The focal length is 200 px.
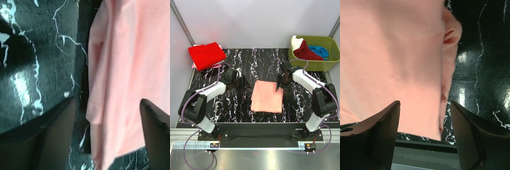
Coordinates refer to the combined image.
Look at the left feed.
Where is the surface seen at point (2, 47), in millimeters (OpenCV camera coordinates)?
(-65, -30, 166)

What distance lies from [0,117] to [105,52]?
0.111 metres

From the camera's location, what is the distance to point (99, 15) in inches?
7.53

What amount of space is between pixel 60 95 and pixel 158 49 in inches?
4.85

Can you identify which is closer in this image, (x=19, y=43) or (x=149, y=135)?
(x=149, y=135)

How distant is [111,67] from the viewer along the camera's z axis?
18.7 centimetres

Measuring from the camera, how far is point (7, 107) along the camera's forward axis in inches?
7.35

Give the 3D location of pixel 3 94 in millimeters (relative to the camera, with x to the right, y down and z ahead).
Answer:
(-70, 8, 181)

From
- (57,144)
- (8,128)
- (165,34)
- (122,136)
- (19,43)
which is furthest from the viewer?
(122,136)

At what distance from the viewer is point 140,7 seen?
0.191 meters

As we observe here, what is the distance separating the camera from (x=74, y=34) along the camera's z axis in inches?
7.61

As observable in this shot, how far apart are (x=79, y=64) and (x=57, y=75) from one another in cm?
2.5

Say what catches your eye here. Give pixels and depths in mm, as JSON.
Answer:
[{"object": "pink shirt", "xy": [155, 50], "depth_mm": 220}]

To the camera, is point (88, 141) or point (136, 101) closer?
point (136, 101)

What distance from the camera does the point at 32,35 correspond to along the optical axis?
0.572ft

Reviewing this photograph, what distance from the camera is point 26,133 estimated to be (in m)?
0.084

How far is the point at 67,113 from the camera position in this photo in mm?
126

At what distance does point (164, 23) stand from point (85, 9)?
0.092m
